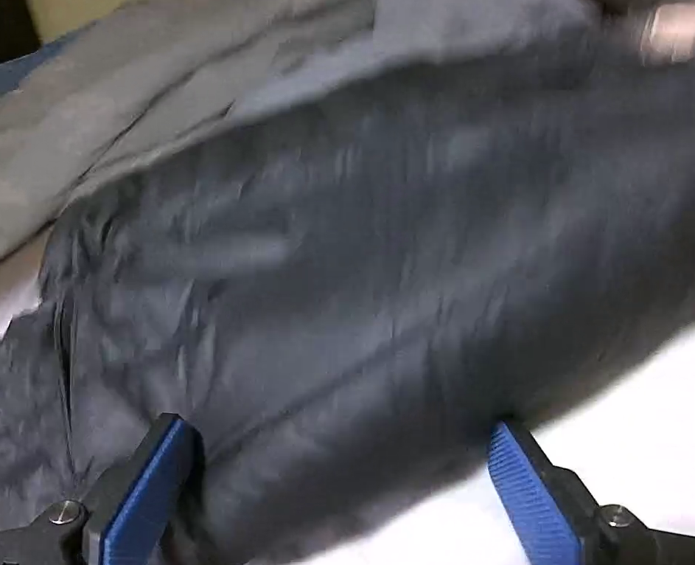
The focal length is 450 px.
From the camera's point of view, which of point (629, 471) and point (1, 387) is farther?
point (1, 387)

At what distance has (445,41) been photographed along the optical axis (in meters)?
0.59

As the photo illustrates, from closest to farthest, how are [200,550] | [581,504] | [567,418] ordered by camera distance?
1. [581,504]
2. [200,550]
3. [567,418]

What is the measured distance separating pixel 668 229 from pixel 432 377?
8.2 centimetres

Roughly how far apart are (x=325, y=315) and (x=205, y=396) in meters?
0.04

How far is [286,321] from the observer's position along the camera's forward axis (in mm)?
130

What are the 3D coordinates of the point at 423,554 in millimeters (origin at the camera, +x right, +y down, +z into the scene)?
(21, 72, 105)

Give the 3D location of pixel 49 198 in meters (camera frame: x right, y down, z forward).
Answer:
(-0.466, -0.138, 0.595)

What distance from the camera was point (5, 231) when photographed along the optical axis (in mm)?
580

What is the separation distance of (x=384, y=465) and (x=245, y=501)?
3.6 cm

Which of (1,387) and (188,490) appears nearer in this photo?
(188,490)

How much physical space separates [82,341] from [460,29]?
68.2 cm

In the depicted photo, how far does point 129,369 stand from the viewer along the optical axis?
139 millimetres

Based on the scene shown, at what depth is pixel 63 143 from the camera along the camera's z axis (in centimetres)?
58.0

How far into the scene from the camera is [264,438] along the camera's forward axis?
0.342 ft

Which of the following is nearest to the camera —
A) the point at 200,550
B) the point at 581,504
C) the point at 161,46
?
the point at 581,504

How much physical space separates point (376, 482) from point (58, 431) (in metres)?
0.11

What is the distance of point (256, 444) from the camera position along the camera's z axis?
104 mm

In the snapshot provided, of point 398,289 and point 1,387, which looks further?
point 1,387

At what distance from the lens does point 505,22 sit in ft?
2.11

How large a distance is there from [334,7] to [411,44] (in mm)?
262

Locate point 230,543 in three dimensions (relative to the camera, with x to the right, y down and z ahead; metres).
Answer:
(-0.030, 0.068, 0.101)

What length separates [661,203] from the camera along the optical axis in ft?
0.35
